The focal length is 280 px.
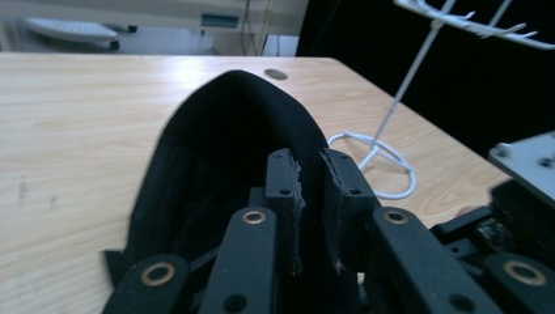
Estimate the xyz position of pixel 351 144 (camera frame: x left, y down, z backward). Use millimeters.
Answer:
(-115, -18, -433)

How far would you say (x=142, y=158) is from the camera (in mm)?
299

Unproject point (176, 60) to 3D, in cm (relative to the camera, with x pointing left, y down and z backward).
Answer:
(17.9, -17.1, -50.4)

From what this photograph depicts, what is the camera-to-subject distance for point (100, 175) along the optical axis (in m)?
0.268

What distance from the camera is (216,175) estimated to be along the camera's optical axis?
215mm

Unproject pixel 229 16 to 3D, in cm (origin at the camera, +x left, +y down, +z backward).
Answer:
(23.9, -72.3, -145.4)

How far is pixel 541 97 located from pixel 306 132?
107.7 centimetres

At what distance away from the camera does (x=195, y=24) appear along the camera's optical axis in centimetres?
140.2

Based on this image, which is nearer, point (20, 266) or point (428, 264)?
point (428, 264)

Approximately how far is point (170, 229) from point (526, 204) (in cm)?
20.9

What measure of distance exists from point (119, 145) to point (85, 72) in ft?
0.572

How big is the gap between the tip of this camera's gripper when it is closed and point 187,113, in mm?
114

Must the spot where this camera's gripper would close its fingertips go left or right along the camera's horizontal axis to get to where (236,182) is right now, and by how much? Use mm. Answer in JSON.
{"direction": "left", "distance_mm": 41}

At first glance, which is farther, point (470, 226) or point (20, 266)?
point (20, 266)

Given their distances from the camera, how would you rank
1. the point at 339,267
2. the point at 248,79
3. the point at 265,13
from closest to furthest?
the point at 339,267, the point at 248,79, the point at 265,13

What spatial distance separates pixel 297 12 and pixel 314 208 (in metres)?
1.726

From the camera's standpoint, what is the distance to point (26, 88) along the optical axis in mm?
339

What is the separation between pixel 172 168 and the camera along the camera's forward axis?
0.680 feet

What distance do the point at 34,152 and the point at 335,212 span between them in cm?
31.2

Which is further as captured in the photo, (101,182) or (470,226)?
(101,182)

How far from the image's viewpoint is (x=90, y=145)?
29.5 cm

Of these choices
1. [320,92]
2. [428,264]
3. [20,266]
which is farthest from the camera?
[320,92]

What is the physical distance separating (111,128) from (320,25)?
4.658 ft

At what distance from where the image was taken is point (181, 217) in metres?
0.211

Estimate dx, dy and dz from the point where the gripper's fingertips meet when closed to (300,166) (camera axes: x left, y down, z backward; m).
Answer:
(0.002, -0.003, 0.008)

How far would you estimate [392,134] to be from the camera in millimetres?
498

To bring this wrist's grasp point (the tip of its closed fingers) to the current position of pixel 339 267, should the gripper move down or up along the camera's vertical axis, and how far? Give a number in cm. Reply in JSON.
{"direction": "down", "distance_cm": 2.6}
